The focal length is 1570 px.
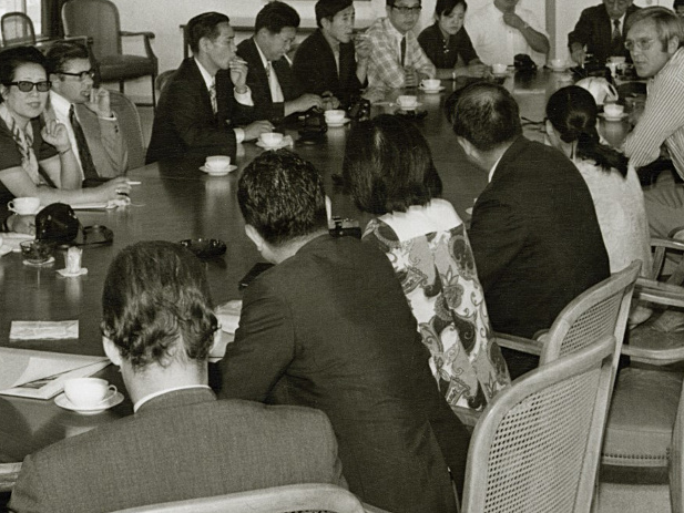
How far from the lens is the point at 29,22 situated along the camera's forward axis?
1267cm

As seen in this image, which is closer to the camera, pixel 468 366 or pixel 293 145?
pixel 468 366

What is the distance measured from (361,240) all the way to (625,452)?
3.75ft

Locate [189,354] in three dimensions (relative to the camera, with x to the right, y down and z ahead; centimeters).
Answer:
(-24, 15, 245)

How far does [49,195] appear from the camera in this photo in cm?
541

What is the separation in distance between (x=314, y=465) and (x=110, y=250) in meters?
2.37

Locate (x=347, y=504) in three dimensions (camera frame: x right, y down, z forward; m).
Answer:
(0.01, 0.34, 2.17)

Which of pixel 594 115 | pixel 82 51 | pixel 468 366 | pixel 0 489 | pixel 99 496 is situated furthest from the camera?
pixel 82 51

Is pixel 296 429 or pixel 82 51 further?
pixel 82 51

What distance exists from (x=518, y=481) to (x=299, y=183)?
2.64 ft

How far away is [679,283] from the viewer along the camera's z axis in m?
6.00

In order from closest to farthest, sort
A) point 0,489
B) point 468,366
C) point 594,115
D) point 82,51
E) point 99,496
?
point 99,496 < point 0,489 < point 468,366 < point 594,115 < point 82,51

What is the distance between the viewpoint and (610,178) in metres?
5.07

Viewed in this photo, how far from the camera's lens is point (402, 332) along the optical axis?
3154 millimetres

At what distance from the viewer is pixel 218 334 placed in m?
3.51

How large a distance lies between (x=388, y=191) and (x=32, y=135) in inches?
99.4

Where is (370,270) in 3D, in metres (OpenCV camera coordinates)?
(0.06, 0.03, 3.14)

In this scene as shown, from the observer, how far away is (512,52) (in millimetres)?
11355

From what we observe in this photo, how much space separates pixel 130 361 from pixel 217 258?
1956mm

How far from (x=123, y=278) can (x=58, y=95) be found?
3.87 metres

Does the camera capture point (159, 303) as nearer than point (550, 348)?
Yes

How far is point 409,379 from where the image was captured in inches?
123

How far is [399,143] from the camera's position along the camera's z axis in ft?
12.4
